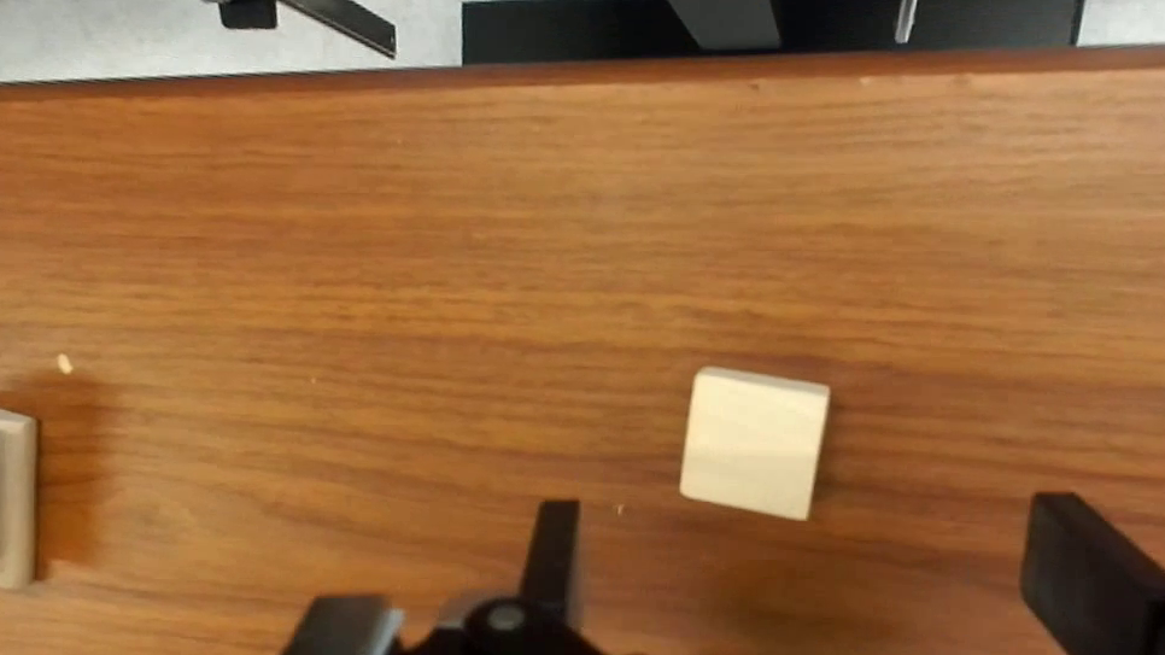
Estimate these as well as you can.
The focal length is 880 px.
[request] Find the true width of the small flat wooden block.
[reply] 3 cm
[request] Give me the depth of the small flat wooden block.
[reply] 22 cm
